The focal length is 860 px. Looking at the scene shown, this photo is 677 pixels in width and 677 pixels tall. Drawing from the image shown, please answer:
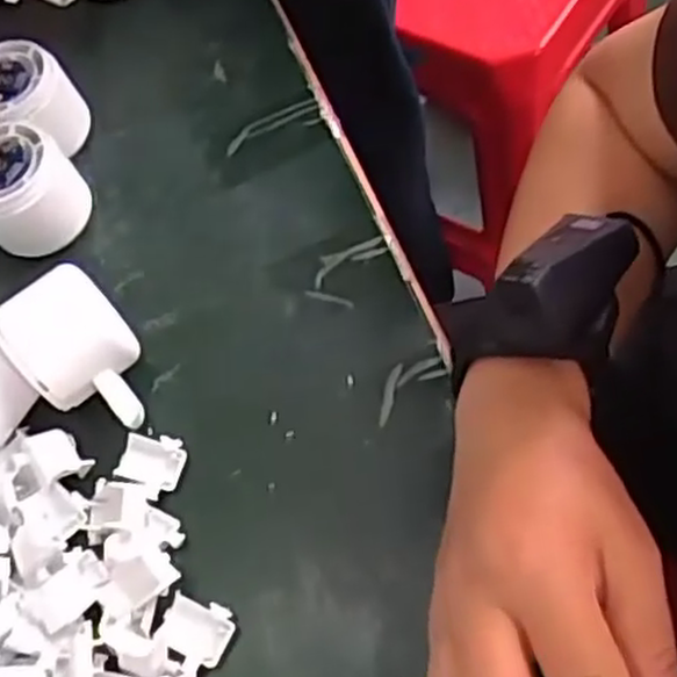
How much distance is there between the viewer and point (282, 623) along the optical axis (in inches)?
14.57

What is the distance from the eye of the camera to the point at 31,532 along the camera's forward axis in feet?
1.308

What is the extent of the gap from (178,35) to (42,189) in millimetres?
155

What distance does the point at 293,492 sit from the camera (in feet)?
1.311

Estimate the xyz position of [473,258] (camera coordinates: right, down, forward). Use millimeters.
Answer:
(177, -105, 1121)

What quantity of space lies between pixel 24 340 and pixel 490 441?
22.7cm

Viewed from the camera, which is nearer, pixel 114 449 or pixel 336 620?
pixel 336 620

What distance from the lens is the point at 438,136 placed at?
49.08 inches

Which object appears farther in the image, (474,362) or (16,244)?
(16,244)

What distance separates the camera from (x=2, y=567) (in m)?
0.393

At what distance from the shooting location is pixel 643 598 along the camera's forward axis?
265mm

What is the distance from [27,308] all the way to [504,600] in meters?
0.269

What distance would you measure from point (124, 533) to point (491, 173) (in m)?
0.749

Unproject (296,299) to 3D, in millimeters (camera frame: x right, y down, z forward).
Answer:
(-21, -20, 444)

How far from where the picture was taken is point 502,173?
40.04 inches

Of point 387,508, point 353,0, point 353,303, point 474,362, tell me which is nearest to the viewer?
point 474,362

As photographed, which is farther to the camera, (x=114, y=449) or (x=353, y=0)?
(x=353, y=0)

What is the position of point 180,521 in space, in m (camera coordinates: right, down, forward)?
(-0.072, 0.084, 0.399)

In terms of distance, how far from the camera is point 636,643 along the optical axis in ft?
0.854

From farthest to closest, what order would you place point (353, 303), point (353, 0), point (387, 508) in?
point (353, 0), point (353, 303), point (387, 508)

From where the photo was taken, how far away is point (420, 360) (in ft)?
1.347
